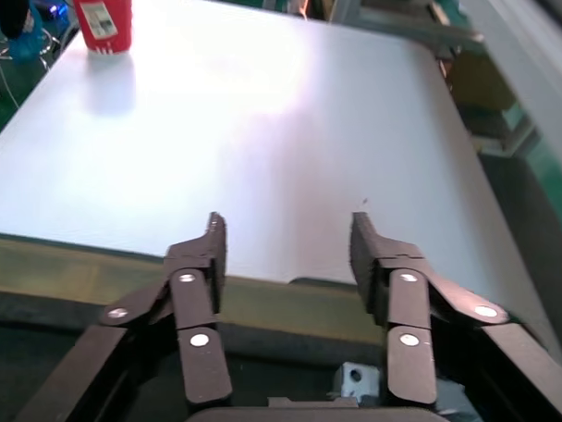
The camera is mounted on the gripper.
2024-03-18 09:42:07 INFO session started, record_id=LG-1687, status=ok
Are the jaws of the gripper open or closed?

Open

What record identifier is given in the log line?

LG-1687

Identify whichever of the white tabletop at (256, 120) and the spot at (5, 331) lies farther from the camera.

the white tabletop at (256, 120)

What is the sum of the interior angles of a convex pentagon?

The interior angles of a convex pentagon sum to 540 degrees.

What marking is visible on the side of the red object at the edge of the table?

A pale label with printed markings

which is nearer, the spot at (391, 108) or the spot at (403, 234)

The nearer one is the spot at (403, 234).

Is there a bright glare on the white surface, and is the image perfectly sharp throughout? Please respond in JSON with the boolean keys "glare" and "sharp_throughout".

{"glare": true, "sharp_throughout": false}

